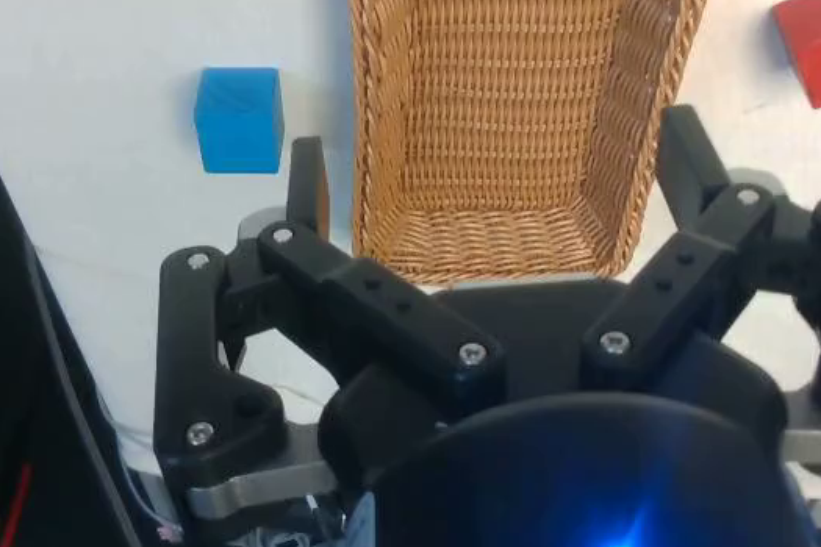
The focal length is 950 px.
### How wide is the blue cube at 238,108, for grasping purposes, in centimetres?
5.5 centimetres.

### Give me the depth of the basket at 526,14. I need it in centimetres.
57.4 centimetres.

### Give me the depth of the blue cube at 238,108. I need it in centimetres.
59.6 centimetres.

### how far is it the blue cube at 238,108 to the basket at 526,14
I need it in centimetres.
18.5 centimetres.

